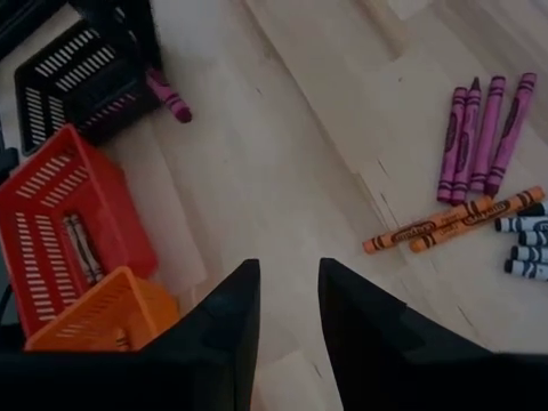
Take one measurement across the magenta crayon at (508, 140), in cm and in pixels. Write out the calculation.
Real size: about 8.4 cm
Edge pixels: (490, 195), (531, 73)
Size in pixels = sqrt((531 - 490)^2 + (195 - 73)^2) = 129 px
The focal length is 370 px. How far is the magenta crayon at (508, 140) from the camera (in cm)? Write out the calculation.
Depth = focal length * real size / size in pixels = 370 * 8.4 / 129 = 24.1 cm
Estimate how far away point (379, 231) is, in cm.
26.1
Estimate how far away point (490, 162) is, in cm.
24.3
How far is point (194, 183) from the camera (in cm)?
33.0
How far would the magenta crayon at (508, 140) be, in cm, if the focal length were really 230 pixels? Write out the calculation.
Depth = focal length * real size / size in pixels = 230 * 8.4 / 129 = 15.0 cm
